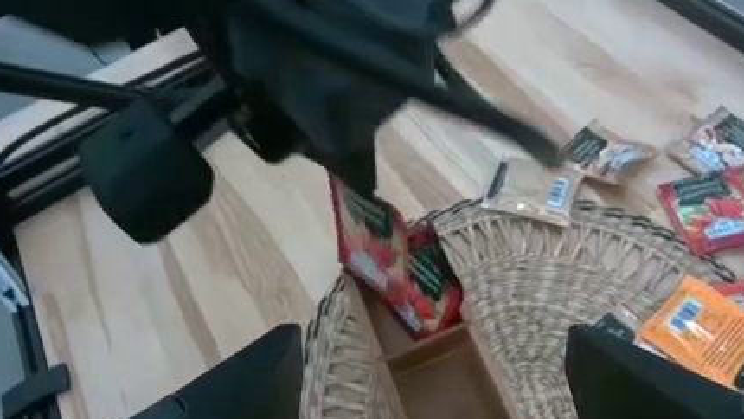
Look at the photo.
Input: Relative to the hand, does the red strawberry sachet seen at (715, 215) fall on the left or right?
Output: Looks like right.
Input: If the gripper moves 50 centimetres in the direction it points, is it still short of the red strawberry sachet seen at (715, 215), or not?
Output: no
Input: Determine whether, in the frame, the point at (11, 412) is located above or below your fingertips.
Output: The point at (11, 412) appears below the fingertips in the frame.
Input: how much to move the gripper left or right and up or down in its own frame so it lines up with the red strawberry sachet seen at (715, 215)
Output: Move 26.6 centimetres to the right and 8.4 centimetres down.
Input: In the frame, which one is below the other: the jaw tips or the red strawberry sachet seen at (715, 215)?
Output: In the frame, the jaw tips are below the red strawberry sachet seen at (715, 215).
